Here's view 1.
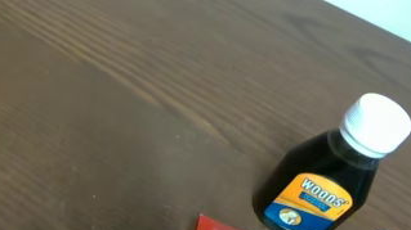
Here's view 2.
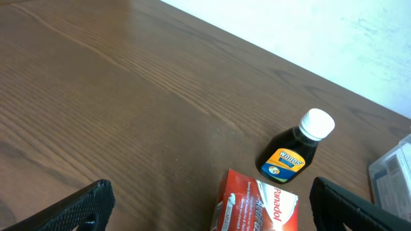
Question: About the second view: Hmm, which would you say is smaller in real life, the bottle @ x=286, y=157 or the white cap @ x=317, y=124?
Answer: The white cap

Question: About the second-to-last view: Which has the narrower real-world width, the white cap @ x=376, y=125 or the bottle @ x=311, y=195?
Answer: The white cap

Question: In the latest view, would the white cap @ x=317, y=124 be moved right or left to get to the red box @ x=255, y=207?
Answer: Left

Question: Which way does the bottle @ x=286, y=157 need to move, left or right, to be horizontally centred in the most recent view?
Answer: Left

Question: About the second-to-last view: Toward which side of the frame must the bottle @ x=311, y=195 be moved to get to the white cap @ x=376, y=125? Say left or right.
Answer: Right

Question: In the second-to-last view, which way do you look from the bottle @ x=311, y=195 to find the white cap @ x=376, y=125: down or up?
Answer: Up

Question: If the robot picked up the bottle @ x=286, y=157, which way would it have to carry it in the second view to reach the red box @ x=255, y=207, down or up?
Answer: Down

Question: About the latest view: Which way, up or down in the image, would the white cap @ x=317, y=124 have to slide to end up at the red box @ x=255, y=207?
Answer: Down

